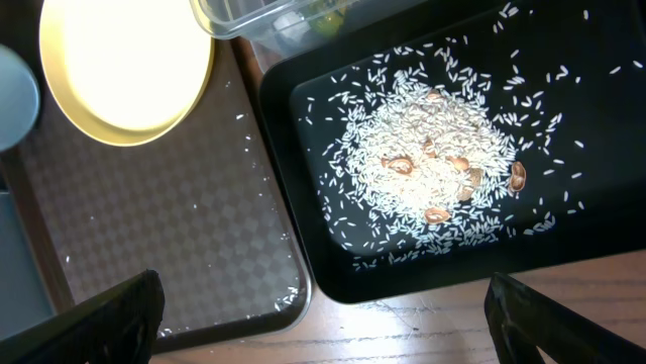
- Where would the black tray at (596, 44) land, bottom or top, once the image is given a quarter-turn clockwise?
- Bottom.
- Would you need to subtract from the black tray at (596, 44)'s x-coordinate to reach the centre's x?
- Yes.
